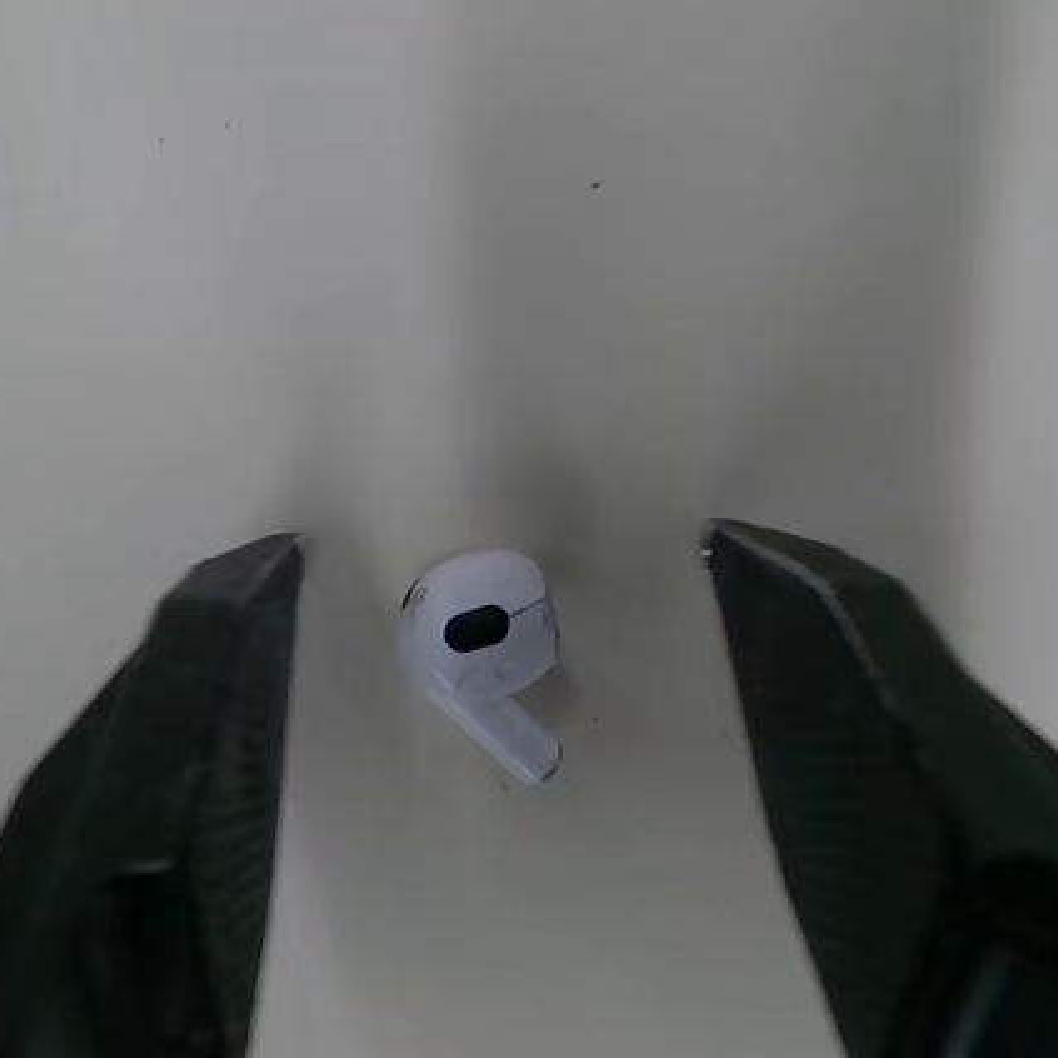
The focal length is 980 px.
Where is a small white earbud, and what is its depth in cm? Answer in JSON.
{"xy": [478, 631], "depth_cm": 10.1}
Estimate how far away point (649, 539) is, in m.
0.102
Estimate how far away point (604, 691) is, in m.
0.107
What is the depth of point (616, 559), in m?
0.103
